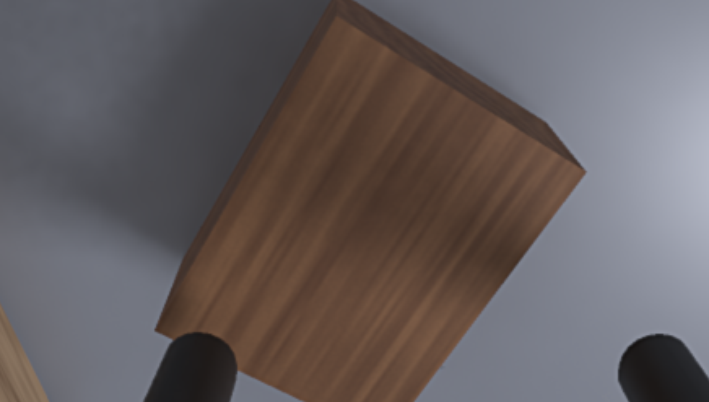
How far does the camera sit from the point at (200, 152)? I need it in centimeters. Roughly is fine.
17
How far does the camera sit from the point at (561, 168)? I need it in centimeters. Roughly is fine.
14
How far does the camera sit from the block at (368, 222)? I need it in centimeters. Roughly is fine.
14
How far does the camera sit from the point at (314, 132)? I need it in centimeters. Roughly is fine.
14
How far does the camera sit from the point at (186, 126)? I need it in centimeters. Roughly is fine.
17
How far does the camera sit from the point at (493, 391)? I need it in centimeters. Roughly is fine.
19
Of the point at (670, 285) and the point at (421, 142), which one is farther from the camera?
point at (670, 285)
